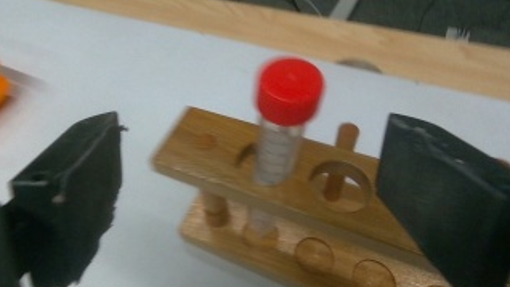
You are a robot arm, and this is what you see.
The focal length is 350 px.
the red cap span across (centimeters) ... 1.9
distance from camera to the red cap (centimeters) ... 10.6
